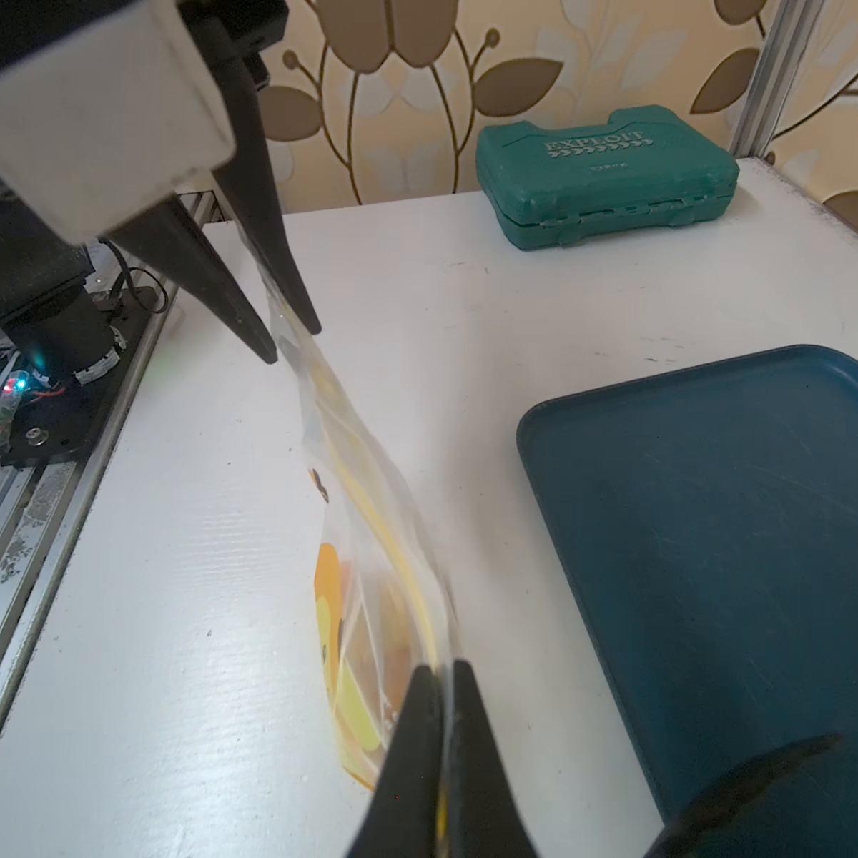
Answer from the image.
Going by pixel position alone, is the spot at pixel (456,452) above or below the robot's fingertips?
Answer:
above
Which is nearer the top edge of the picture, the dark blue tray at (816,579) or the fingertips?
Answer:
the dark blue tray at (816,579)
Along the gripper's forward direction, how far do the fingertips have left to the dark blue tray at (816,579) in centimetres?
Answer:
approx. 13.8 centimeters
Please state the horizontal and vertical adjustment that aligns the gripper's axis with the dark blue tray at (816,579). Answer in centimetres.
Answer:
right 20.7 centimeters and down 10.2 centimeters
